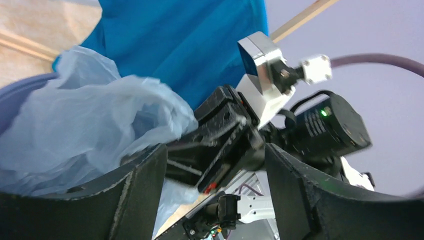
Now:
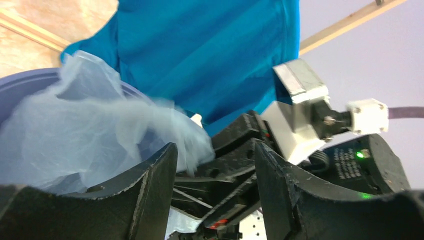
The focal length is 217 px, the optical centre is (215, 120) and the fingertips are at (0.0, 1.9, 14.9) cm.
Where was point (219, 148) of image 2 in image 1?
[202, 118]
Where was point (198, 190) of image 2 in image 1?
[186, 160]
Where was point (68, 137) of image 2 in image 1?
[73, 122]
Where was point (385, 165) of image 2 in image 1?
[346, 119]
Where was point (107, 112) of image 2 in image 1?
[105, 94]
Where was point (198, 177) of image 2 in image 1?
[185, 143]
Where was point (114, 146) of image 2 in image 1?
[113, 126]
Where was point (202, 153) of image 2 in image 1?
[186, 122]
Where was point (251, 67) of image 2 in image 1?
[229, 56]
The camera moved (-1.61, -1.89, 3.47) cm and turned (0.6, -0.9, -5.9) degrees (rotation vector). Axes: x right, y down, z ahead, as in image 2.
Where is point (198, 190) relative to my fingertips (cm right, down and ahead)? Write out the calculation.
Match in image 1: (186, 160)
Lens distortion: small
Without the rotation = (186, 160) rotated by (-0.6, 0.9, 5.9) degrees = (185, 159)
Shift in y = 159 - 190 = -31 px
Pixels from centre = 159 - 120 = 39 px
Depth = (focal length × move down - pixels from centre × move ahead) / shift = (217 × (-1.89) - 39 × 3.47) / (-31) = (-410.13 - 135.33) / (-31) = -545.46 / (-31) = 17.6 cm
Right of the camera = (x - centre x) × depth / focal length = (198 - 215) × 17.6 / 217 = -1.4 cm
Down from the camera = (y - centre y) × depth / focal length = (190 - 120) × 17.6 / 217 = 5.7 cm
From the fingertips = (right, down, depth) - fingertips = (-1.4, 5.7, 17.6) - (0.0, 1.9, 14.9) = (-1.4, 3.8, 2.7) cm
If I closed now, would that point be between the fingertips? no
